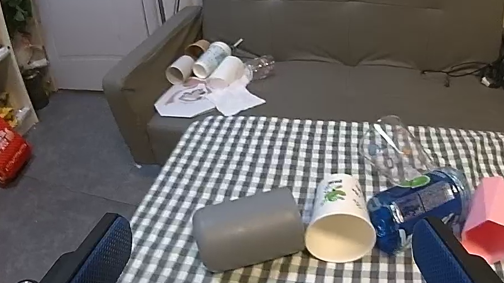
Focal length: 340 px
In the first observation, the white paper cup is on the right.
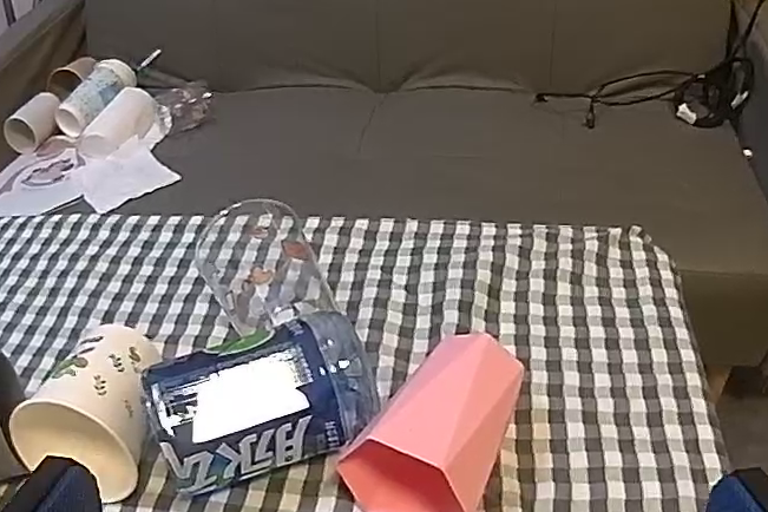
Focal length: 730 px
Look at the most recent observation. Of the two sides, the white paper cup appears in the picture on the left.
